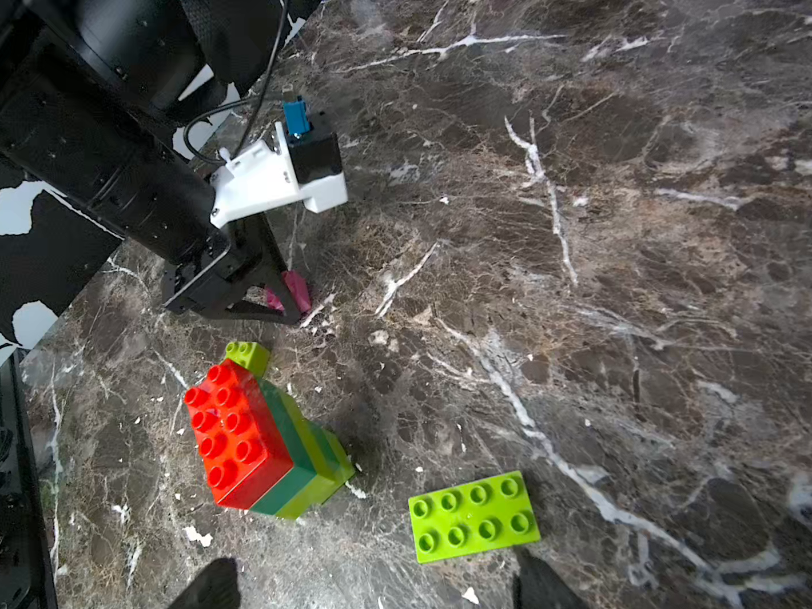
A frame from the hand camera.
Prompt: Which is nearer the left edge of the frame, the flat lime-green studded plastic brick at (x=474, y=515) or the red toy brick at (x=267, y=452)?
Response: the red toy brick

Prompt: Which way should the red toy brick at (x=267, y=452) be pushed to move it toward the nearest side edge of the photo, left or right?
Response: left

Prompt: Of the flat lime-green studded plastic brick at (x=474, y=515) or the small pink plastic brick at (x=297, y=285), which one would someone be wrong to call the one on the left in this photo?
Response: the flat lime-green studded plastic brick

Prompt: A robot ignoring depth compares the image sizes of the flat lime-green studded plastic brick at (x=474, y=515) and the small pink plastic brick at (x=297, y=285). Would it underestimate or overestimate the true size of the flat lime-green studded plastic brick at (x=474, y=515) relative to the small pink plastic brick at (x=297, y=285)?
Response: overestimate

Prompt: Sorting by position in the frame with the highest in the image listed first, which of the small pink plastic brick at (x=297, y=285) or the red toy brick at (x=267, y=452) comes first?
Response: the small pink plastic brick

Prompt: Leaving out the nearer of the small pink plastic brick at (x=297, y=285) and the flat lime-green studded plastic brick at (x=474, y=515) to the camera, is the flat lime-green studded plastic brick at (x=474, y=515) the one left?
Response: no

